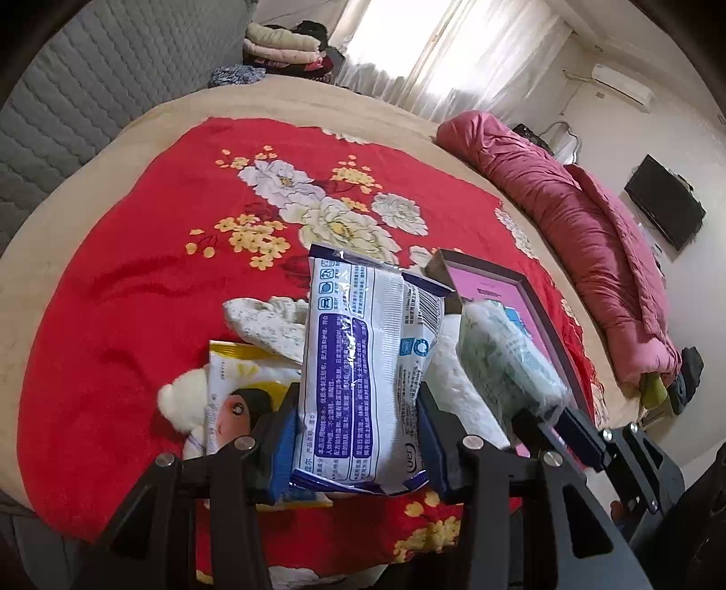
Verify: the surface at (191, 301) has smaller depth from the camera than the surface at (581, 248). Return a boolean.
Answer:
True
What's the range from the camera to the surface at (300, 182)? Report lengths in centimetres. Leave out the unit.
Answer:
42
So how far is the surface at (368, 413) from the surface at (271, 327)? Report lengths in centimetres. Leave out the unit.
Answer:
10
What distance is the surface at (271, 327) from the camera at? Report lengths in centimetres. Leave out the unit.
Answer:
18
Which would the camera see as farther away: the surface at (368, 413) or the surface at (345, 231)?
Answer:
surface at (345, 231)
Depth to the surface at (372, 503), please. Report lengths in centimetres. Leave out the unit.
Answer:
19
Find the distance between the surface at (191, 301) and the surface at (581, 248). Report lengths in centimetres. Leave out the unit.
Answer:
97
